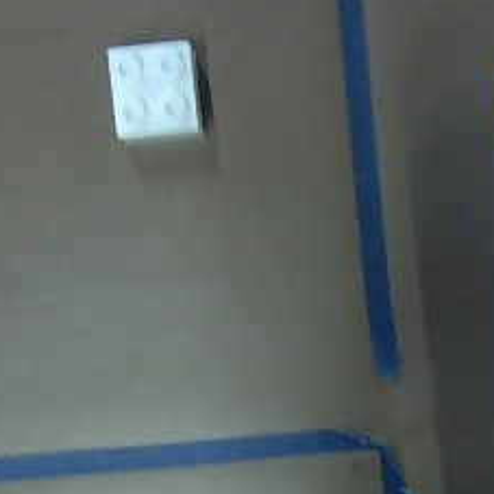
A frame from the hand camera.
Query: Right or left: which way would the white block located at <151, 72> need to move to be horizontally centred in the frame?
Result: right
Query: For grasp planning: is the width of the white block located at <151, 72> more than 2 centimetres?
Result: Yes
